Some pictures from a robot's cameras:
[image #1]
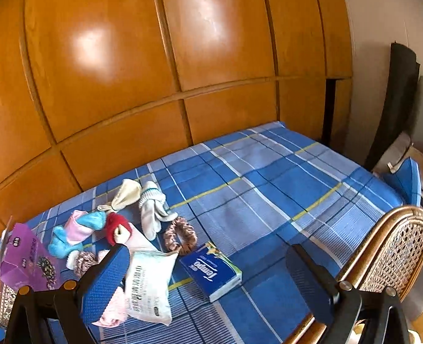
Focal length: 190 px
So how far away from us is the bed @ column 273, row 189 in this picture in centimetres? 35.7
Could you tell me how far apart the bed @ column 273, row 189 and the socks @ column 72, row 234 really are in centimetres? 38.5
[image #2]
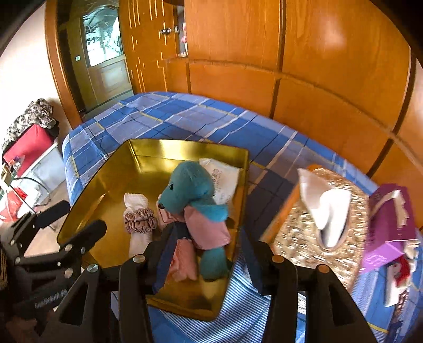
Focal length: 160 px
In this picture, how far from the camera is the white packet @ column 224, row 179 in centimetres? 25.3
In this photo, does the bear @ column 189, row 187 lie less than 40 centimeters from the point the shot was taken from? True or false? True
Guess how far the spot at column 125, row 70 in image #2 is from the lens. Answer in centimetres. 243.5
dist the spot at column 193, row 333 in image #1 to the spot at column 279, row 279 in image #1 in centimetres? 12.8
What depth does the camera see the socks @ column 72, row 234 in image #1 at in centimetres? 25.2
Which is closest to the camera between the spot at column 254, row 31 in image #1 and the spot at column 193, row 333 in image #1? spot at column 193, row 333 in image #1
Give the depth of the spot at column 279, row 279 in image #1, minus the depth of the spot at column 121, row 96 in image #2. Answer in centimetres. -246.4
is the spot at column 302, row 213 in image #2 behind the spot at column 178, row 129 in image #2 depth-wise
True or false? False
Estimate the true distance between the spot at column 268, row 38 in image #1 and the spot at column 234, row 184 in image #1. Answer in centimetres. 56.8
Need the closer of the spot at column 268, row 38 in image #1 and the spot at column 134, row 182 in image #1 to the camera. spot at column 134, row 182 in image #1
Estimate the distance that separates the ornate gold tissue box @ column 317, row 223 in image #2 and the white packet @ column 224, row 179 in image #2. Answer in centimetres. 15.8
